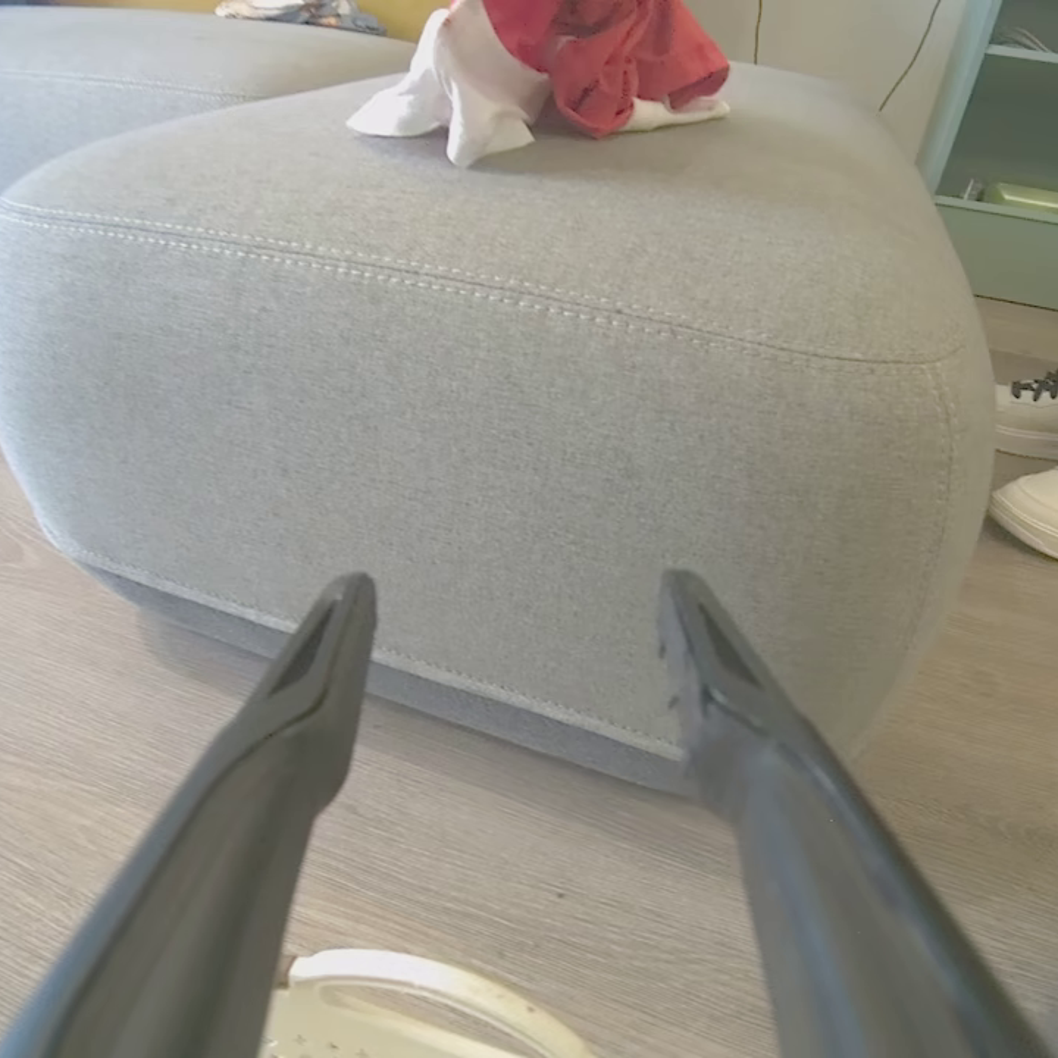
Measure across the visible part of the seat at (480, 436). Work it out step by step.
True span ~ 53.9 cm
Edge pixels: (6, 458), (991, 414)
Span in the image = sqrt((991 - 6)**2 + (458 - 414)**2) = 986 px
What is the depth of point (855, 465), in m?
0.286
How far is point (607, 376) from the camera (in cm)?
29.6
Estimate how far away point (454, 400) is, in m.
0.318
